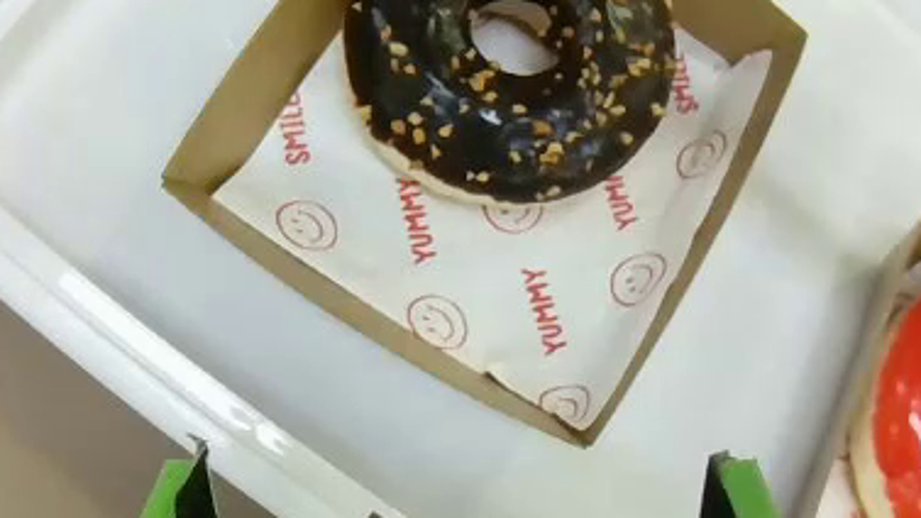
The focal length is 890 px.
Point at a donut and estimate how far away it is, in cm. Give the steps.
Pixel: (480, 130)
Edge pixels: (345, 46), (673, 46)
Apparent span = 673 − 345 = 328 px
True span ≈ 8.9 cm
Distance from the camera = focal length × true span ÷ apparent span = 890 × 8.9 ÷ 328 = 24.1 cm
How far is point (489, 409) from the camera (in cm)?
24.4
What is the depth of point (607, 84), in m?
0.23
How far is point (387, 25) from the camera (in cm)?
22.6
